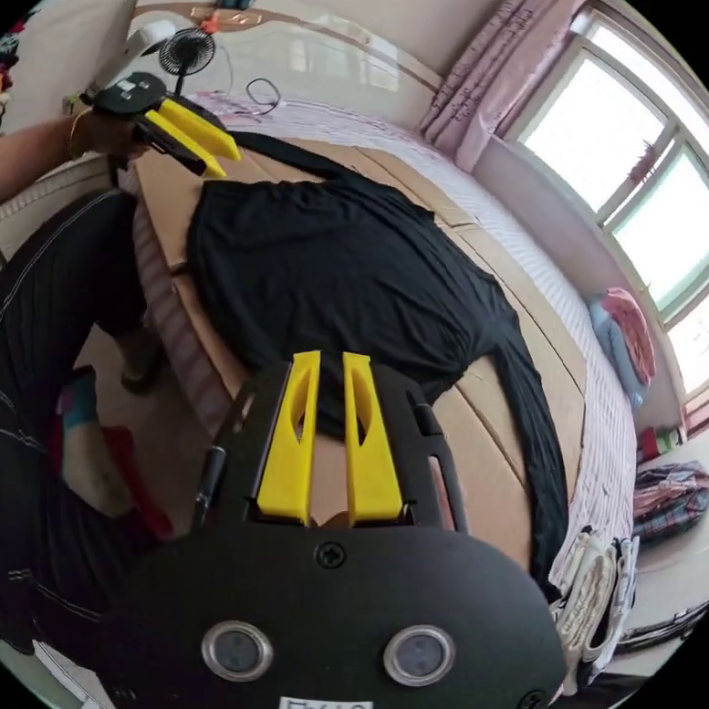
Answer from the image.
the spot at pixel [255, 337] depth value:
15 inches
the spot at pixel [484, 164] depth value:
89 inches
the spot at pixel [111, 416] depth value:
34 inches
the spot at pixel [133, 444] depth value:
34 inches
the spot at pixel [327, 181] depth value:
30 inches
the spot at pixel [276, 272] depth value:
18 inches
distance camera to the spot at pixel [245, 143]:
28 inches
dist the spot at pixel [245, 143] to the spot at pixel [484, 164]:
110 inches
